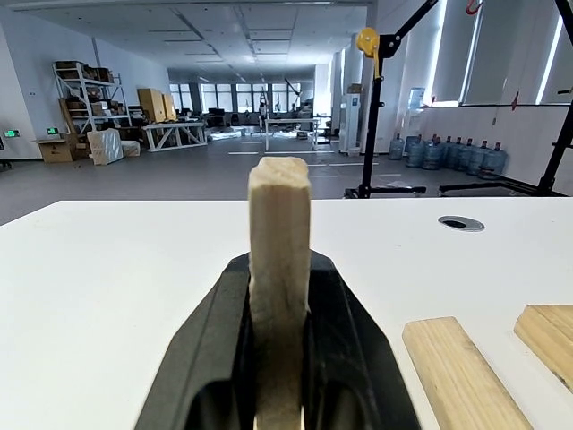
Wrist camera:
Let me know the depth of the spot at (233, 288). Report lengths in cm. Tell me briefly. 6.4cm or so.
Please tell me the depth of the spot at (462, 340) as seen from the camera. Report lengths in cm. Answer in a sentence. Its depth is about 17.4cm.
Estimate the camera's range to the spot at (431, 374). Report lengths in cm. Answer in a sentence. The camera is 16.1cm from the spot at (431, 374).
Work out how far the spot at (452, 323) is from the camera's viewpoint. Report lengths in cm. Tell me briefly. About 18.7cm.
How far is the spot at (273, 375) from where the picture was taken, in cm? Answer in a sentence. I'd estimate 6.4cm.
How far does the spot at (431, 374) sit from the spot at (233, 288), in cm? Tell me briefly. Best guess: 15.4cm.
